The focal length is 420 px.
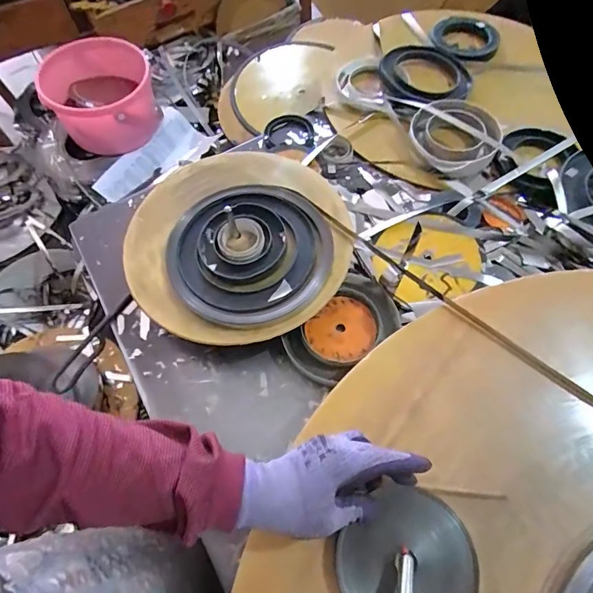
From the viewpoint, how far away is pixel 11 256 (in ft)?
3.282

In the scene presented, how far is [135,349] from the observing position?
0.530m

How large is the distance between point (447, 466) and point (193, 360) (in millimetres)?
311

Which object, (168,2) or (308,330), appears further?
(168,2)

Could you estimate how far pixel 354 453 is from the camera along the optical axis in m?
0.352

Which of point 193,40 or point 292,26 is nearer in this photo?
point 193,40

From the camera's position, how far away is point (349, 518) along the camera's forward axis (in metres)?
0.353

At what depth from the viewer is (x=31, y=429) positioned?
277 millimetres

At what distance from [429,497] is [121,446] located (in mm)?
276

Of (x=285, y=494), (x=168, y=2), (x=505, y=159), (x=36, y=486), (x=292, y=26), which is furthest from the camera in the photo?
(x=292, y=26)

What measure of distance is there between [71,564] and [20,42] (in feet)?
3.771

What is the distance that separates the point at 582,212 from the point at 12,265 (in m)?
1.162

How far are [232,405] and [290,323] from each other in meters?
0.122

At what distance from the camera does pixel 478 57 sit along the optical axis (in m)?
0.746

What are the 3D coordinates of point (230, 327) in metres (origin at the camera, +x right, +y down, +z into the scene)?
(-0.075, 0.035, 0.479)

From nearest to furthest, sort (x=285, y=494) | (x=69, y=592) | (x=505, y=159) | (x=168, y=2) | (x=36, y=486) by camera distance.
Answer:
(x=36, y=486) → (x=285, y=494) → (x=69, y=592) → (x=505, y=159) → (x=168, y=2)

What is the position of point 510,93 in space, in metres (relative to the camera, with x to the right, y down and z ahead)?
(0.382, -0.363, 0.748)

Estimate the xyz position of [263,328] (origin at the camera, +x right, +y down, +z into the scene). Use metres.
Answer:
(-0.038, 0.036, 0.477)

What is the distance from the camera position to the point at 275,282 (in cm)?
50.2

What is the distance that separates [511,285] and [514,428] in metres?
0.167

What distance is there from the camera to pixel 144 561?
1.696ft

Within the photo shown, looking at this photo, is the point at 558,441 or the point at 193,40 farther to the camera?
the point at 193,40

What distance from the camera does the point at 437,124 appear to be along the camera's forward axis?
0.663 meters
